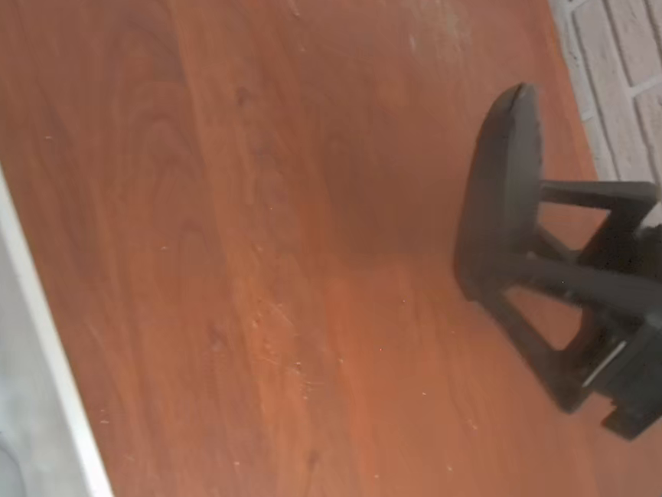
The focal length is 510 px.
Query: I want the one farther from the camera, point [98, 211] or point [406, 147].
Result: Point [406, 147]
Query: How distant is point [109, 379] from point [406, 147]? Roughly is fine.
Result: 29 centimeters
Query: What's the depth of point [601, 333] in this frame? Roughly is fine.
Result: 22 centimeters
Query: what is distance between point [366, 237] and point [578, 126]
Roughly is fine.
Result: 46 centimeters
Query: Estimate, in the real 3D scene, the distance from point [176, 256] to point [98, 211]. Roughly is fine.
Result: 4 centimeters
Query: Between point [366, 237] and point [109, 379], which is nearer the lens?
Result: Point [109, 379]
